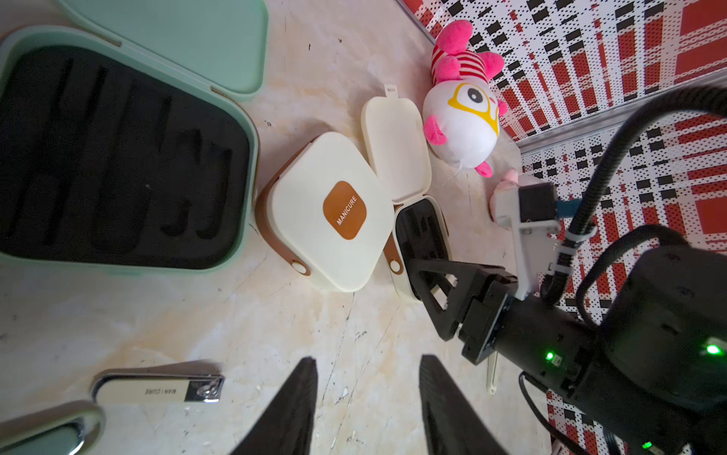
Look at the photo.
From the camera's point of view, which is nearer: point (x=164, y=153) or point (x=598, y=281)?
point (x=164, y=153)
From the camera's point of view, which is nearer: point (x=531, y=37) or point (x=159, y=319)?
point (x=159, y=319)
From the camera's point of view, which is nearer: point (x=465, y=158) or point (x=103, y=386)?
point (x=103, y=386)
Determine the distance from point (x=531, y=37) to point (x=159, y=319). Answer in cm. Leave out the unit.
65.9
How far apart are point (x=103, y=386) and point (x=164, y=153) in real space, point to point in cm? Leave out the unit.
11.1
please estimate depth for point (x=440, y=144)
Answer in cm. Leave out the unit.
31.7
